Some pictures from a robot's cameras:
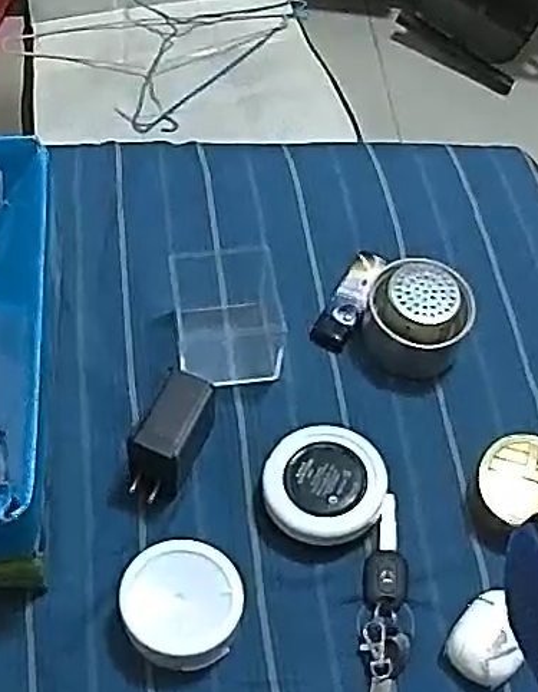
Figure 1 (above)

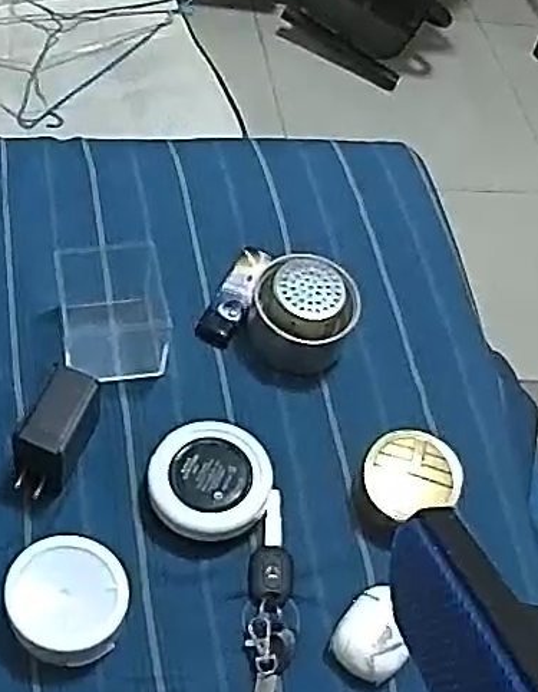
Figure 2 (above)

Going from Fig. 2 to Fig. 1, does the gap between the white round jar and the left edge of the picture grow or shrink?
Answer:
grow
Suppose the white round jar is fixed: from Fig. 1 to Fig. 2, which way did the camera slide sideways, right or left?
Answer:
right
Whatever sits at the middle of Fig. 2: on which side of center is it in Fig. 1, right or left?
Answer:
right
